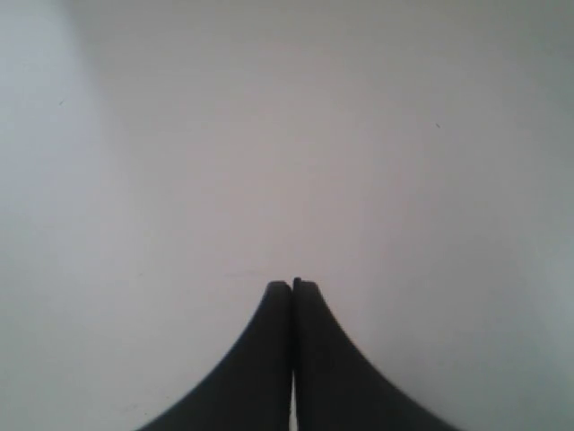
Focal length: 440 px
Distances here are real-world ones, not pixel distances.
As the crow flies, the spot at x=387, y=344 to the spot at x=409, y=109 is 0.25 m.
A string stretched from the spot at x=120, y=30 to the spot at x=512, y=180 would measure 0.48 m.
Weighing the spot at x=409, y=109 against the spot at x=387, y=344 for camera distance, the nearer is the spot at x=387, y=344.
